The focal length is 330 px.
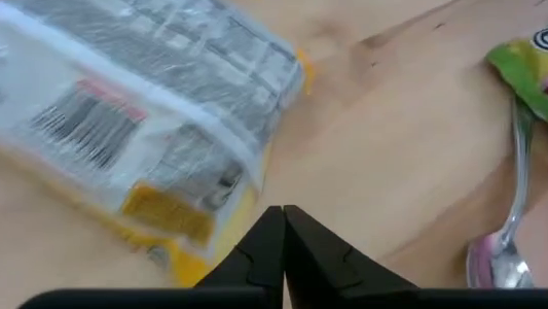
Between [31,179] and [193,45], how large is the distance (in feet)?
0.284

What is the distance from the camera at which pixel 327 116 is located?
178mm

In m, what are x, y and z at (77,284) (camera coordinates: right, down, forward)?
(-0.075, 0.050, 0.121)

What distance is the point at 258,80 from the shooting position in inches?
5.23

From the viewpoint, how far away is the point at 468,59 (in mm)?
221

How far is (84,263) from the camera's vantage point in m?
0.125

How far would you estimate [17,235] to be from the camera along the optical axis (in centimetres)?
12.2

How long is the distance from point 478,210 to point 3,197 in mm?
222

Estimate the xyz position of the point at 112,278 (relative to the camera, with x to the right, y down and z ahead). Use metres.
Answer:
(-0.063, 0.048, 0.125)

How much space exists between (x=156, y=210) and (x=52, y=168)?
3.4cm

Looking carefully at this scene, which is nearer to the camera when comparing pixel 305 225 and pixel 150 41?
pixel 305 225

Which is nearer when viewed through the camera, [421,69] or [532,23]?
[421,69]

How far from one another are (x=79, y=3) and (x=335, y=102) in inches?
4.94

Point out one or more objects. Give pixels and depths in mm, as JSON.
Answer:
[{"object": "grey-and-yellow packet", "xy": [131, 108], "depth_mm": 112}]

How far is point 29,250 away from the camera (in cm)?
12.1

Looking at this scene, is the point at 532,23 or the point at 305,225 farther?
the point at 532,23

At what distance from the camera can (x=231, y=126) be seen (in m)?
0.124

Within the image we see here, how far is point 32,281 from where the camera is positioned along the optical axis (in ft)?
0.387
